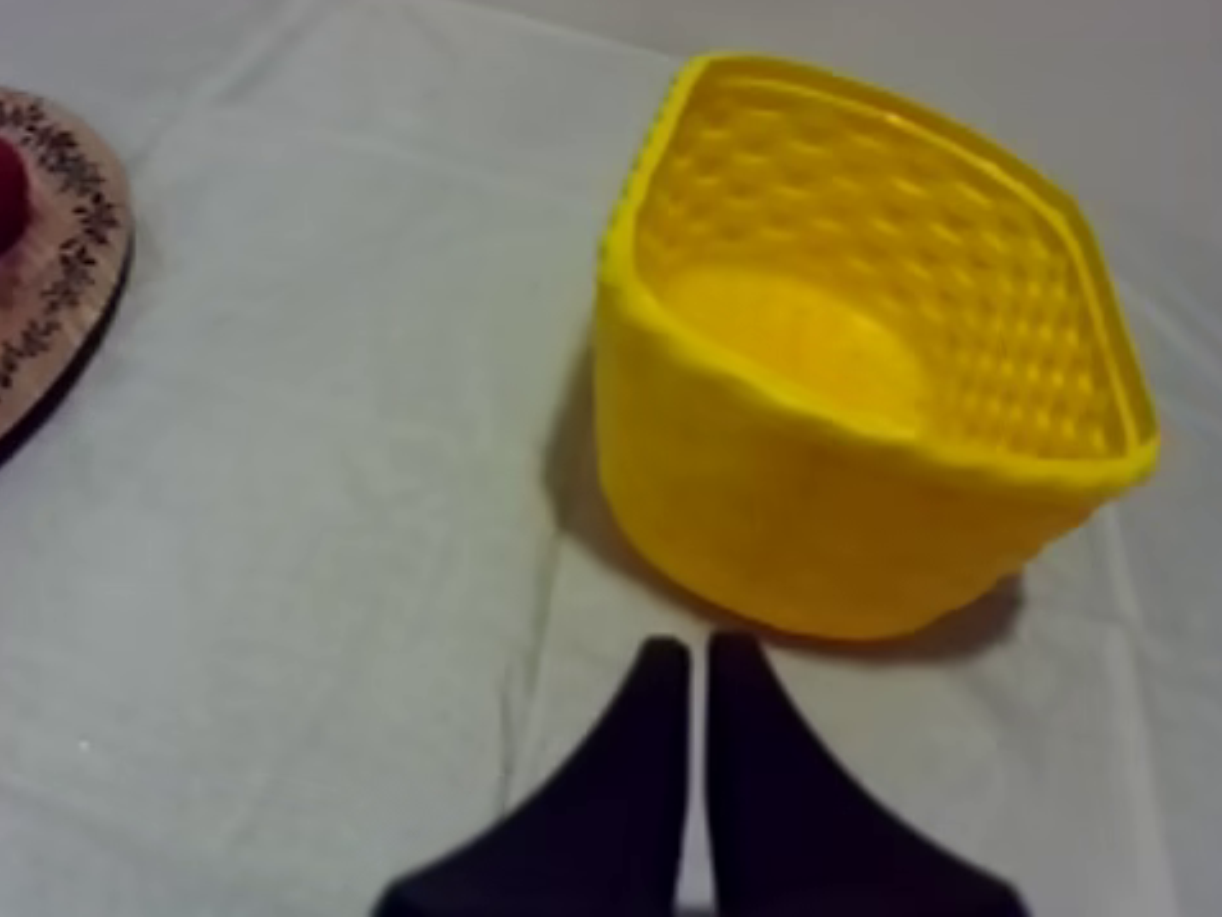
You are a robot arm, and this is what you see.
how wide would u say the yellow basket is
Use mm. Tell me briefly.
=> Best guess: 159 mm.
